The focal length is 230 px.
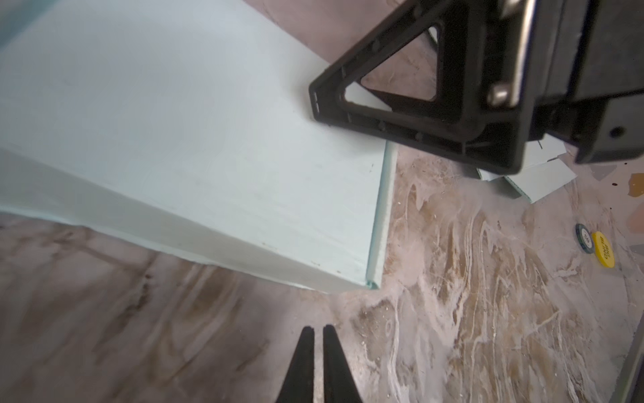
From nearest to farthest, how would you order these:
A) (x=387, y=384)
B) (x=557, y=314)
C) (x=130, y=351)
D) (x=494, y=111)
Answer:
(x=494, y=111) → (x=130, y=351) → (x=387, y=384) → (x=557, y=314)

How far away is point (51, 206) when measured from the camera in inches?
3.33

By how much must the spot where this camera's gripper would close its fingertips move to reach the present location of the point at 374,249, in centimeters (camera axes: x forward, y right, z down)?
(1.3, 2.7, -3.4)

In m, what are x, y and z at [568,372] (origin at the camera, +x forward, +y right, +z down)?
(0.223, 0.248, 0.148)

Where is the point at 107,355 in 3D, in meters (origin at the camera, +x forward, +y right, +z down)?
(0.089, -0.083, 0.053)

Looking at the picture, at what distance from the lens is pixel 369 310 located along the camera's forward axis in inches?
5.66

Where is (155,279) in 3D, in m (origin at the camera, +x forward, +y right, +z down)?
(0.101, -0.073, 0.028)

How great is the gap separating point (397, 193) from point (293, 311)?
0.116 metres

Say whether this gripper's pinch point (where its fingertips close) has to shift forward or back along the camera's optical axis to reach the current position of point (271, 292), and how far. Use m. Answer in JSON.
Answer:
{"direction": "forward", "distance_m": 0.027}

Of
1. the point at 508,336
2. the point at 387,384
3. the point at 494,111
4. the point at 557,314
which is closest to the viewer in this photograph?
the point at 494,111

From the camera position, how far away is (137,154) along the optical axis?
0.076 meters

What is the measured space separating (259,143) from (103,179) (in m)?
0.053

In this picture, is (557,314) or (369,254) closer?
(369,254)

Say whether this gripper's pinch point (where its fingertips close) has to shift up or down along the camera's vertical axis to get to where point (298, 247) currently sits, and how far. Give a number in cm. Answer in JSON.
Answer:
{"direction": "up", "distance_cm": 3.8}

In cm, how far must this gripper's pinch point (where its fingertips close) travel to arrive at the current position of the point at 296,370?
2.5

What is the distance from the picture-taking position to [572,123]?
76mm

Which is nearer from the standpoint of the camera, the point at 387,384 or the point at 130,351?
the point at 130,351

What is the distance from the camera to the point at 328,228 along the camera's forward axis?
99 millimetres

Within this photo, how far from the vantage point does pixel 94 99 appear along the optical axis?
7.5cm

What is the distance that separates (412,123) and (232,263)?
0.321 feet

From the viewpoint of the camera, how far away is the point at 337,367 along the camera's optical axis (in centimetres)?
7.1

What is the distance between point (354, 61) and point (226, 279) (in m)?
0.109

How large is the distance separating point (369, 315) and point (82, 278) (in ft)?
0.466

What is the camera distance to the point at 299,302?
12.6 cm

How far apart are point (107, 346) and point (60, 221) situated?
5.1 centimetres

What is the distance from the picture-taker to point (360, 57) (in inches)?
3.47

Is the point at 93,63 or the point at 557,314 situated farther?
the point at 557,314
